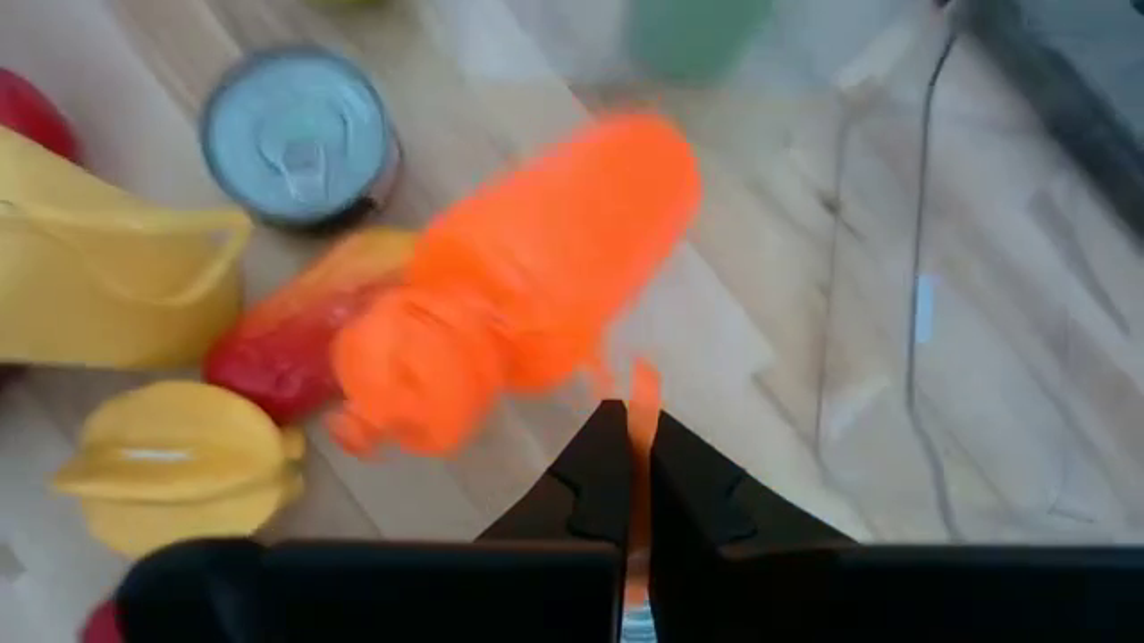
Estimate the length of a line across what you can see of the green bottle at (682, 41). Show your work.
Actual size ≈ 7.2 cm
Edge pixels: (628, 41), (749, 41)
Size in the image = 749 − 628 = 121 px
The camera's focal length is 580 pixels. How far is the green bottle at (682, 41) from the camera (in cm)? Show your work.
Depth = focal length × actual size ÷ size in the image = 580 × 7.2 ÷ 121 = 34.5 cm
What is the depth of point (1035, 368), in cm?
33.1
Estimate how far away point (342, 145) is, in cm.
27.6
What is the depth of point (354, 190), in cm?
27.4
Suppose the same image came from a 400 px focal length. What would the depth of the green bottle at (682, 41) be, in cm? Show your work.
Depth = focal length × actual size ÷ size in the image = 400 × 7.2 ÷ 121 = 23.8 cm
